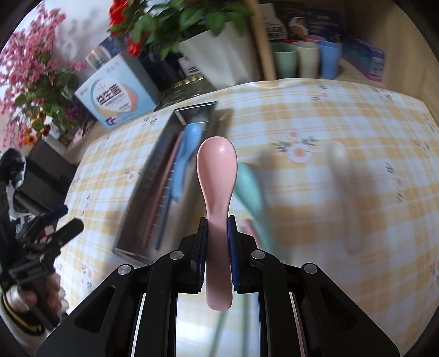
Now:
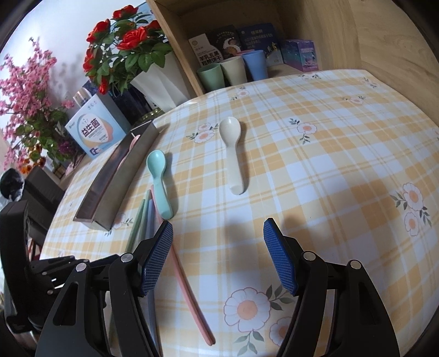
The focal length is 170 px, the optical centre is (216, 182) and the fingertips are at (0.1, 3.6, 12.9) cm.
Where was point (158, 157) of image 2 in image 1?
[247, 179]
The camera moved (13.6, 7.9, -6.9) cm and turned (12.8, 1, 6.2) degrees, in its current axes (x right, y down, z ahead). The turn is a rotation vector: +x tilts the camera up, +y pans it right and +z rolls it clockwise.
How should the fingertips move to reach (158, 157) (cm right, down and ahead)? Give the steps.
Same point in image 1: (247, 179)
Lens distortion: small
With the camera's turn undone = (247, 179) rotated by (-12.8, -1, -6.2) degrees = (246, 214)
Shift in x = 246 - 158 = 88 px
Pixels from centre = 246 - 216 = 30 px
Depth = (focal length · move right - pixels from centre · move ahead) / shift = (170 · 13.6 - 30 · (-6.9)) / 88 = (2312 - (-207)) / 88 = 2519 / 88 = 28.6 cm
Right of the camera ≈ -10.4 cm
Down from the camera ≈ -4.4 cm
Offset = (right, down, depth) - fingertips = (-10.4, -4.4, 28.6) - (0.1, 3.6, 12.9) = (-10.5, -8.0, 15.7) cm
Between the fingers? no
